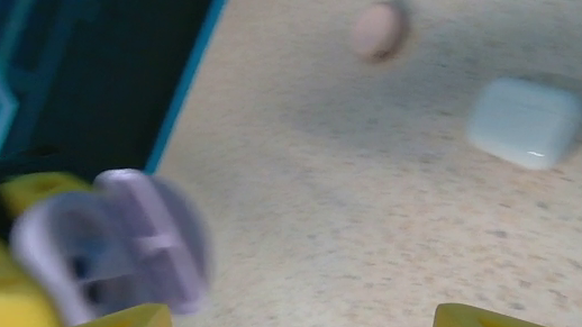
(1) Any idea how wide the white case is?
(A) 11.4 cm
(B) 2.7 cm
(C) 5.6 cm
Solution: (C) 5.6 cm
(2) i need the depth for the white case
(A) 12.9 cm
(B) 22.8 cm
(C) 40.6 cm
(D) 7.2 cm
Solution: (B) 22.8 cm
